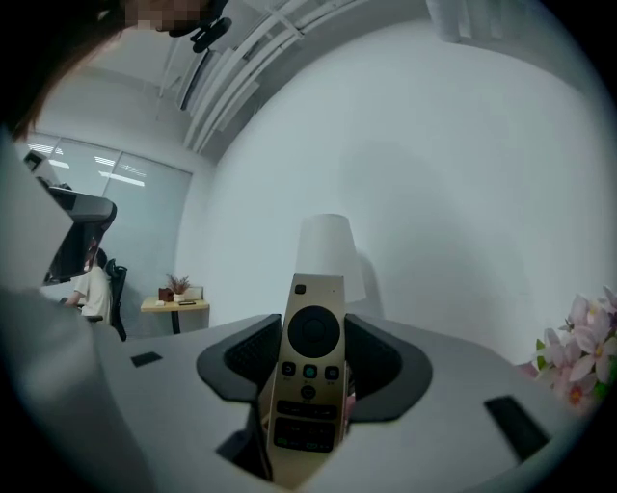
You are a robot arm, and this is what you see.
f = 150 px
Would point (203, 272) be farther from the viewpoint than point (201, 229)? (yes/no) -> No.
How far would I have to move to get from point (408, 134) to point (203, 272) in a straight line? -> 1844 mm.
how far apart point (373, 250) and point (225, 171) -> 1745 mm.
